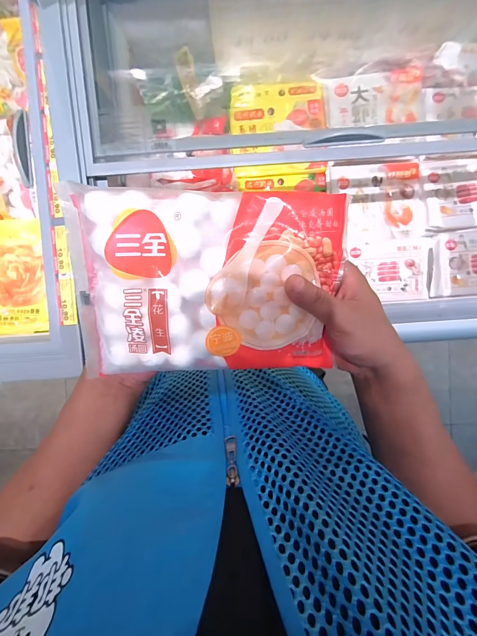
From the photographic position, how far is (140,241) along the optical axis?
0.246 meters

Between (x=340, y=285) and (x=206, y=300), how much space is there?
0.119 meters

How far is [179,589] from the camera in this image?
164 mm

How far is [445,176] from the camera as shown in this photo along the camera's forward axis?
2.855 feet

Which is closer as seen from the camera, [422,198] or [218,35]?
[218,35]

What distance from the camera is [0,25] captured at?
78.0 cm

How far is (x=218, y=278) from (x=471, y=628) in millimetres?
260

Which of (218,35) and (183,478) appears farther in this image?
(218,35)

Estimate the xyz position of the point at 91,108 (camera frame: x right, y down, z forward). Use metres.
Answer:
(-0.266, -0.380, 0.546)

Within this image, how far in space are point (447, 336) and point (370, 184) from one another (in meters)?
0.481

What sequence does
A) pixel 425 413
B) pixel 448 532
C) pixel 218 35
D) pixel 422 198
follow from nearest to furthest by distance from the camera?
pixel 448 532, pixel 425 413, pixel 218 35, pixel 422 198

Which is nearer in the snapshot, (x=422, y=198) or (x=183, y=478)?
(x=183, y=478)

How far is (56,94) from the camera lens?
52.8 centimetres

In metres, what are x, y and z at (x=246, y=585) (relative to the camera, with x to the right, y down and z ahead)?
(0.004, 0.148, 0.166)

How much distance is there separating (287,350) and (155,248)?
146 mm

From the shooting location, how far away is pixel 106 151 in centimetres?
54.3

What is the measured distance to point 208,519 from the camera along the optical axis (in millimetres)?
198

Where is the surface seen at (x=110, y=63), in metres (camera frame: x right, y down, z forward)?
(-0.272, -0.541, 0.639)

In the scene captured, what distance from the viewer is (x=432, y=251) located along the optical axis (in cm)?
85.3

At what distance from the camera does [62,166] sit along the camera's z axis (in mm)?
536

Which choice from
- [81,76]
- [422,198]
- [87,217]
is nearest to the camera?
[87,217]

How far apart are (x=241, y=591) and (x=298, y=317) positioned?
0.187 meters

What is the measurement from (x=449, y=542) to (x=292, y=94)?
3.414 feet
